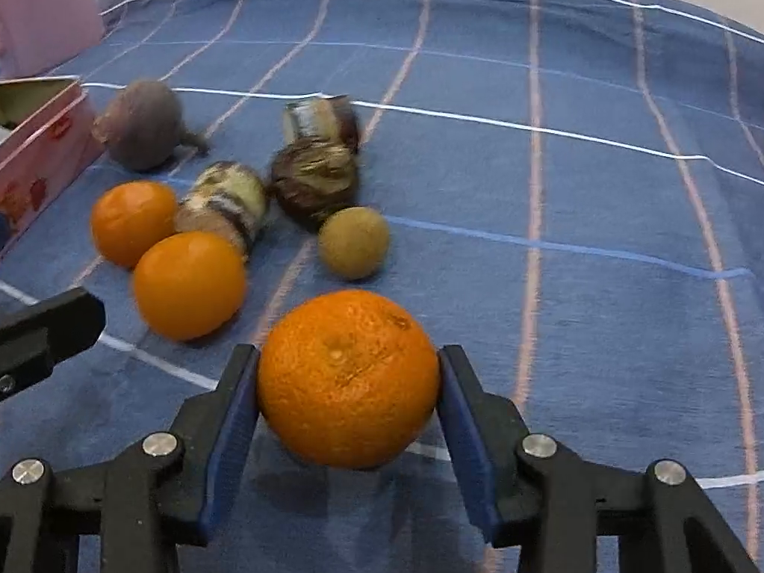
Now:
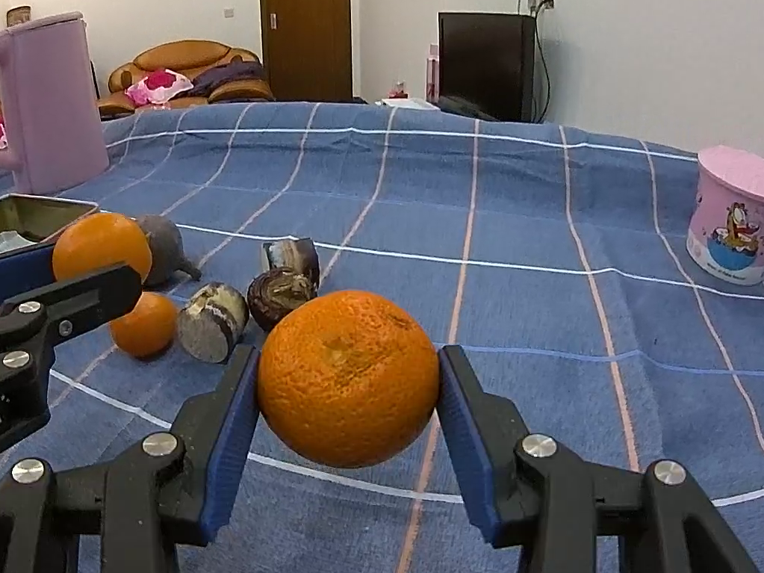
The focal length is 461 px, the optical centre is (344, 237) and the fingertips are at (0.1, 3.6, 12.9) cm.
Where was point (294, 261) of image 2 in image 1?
[329, 127]
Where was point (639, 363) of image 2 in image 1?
[749, 286]
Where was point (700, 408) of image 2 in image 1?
out of view
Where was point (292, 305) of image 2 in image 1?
[327, 191]
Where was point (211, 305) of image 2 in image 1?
[219, 194]
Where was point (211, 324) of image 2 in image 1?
[220, 220]
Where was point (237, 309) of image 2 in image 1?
[254, 197]
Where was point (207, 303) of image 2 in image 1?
[213, 193]
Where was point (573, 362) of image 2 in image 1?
[677, 276]
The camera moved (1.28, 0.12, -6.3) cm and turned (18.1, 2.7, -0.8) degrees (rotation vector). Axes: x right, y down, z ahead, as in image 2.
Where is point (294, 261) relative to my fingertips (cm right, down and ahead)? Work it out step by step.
Match in image 1: (329, 127)
Lens distortion: small
Without the rotation = (329, 127) rotated by (-18.1, -2.7, 0.8) degrees = (308, 274)
Disparity in x = 308 - 294 = 14 px
Pixels from centre = 308 - 344 = -36 px
Depth = (focal length * move right - pixels from centre * move ahead) / disparity = (461 * 1.28 - (-36) * (-6.3)) / 14 = (590.08 - 226.8) / 14 = 363.28 / 14 = 25.9 cm
Right of the camera = (x - centre x) * depth / focal length = (294 - 344) * 25.9 / 461 = -2.8 cm
Down from the camera = (y - centre y) * depth / focal length = (261 - 237) * 25.9 / 461 = 1.3 cm
Offset = (right, down, depth) - fingertips = (-2.8, 1.3, 25.9) - (0.1, 3.6, 12.9) = (-2.9, -2.3, 13.0) cm
Is that point where the fingertips would close? no
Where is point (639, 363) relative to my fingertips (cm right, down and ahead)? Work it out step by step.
Match in image 1: (749, 286)
Lens distortion: too large to triangulate
Depth by eye: about 19.5 cm
Right of the camera: about 15.2 cm
Down from the camera: about 6.5 cm
Offset = (right, down, depth) - fingertips = (15.2, 6.5, 19.5) - (0.1, 3.6, 12.9) = (15.1, 2.9, 6.6) cm
Is that point where the fingertips would close? no
